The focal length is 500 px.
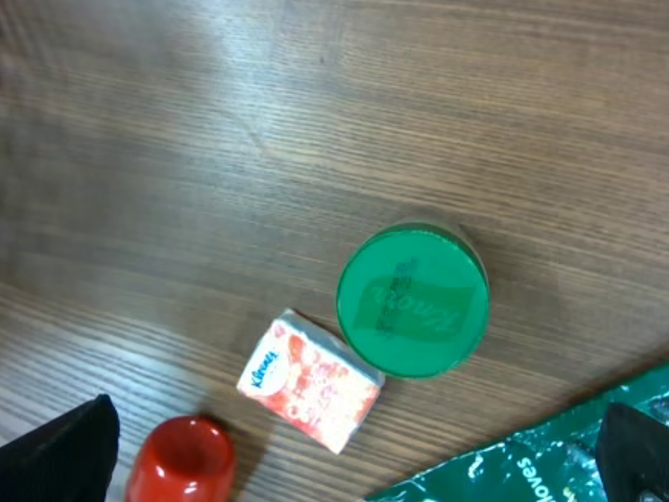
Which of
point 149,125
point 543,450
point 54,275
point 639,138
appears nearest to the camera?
point 639,138

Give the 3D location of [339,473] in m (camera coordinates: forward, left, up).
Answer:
(0.324, -0.004, -0.144)

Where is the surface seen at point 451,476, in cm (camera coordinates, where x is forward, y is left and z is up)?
(30.0, -7.1, -13.7)

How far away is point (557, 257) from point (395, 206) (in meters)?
0.096

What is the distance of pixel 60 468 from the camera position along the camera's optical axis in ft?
0.261

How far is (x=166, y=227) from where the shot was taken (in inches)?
12.98

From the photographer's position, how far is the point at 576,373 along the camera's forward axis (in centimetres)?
27.9

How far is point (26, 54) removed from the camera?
13.30 inches

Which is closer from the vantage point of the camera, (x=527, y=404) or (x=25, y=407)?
(x=527, y=404)

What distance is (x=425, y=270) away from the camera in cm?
20.6

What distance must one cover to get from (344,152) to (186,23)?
12.8cm

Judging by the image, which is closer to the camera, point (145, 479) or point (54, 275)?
point (145, 479)

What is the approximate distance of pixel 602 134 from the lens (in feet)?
0.849

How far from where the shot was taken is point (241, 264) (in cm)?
32.0

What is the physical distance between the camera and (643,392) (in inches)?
10.36

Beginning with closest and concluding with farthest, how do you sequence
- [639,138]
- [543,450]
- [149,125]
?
[639,138]
[543,450]
[149,125]

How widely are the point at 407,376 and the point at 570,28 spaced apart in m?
0.201

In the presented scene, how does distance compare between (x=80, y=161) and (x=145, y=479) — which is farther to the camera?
(x=80, y=161)

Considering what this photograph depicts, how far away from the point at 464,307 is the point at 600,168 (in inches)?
4.98

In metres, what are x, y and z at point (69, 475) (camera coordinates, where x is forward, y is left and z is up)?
(0.082, 0.043, -0.036)

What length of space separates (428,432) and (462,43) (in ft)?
0.752

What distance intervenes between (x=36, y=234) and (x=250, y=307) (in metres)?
0.165

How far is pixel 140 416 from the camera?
1.166 ft
